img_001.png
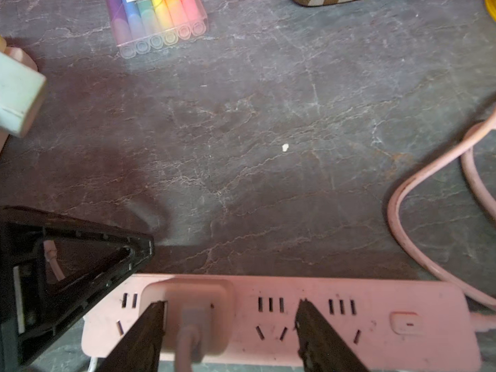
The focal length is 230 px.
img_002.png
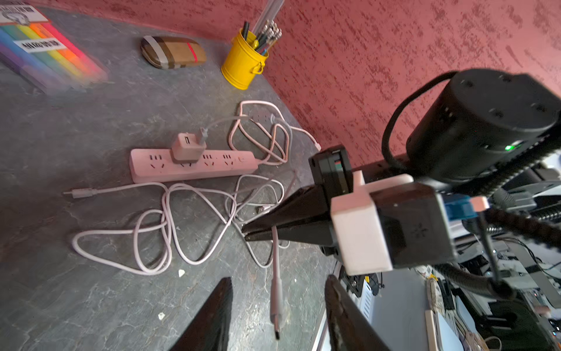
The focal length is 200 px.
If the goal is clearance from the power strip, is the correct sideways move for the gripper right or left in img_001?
Left.
